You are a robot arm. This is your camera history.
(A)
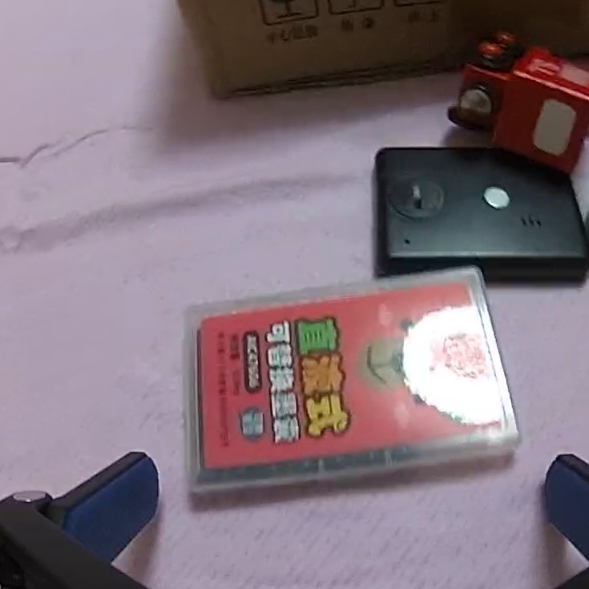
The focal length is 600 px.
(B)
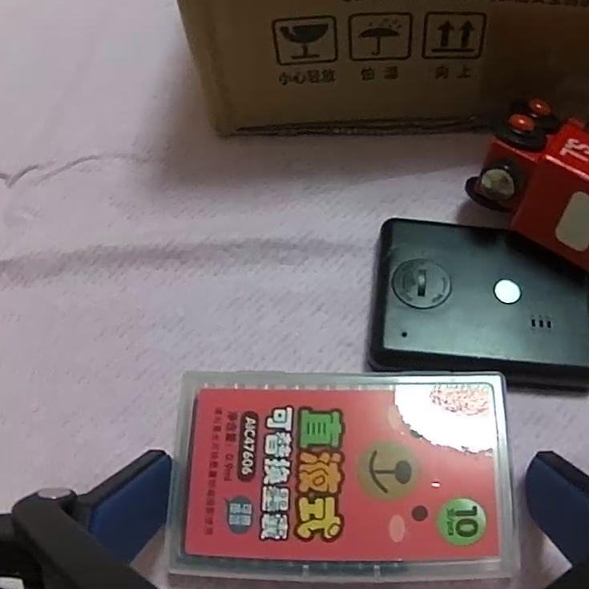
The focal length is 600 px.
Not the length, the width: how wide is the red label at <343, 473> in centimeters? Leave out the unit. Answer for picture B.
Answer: 4.2
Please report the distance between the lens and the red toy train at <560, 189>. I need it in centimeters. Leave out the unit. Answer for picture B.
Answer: 16.1
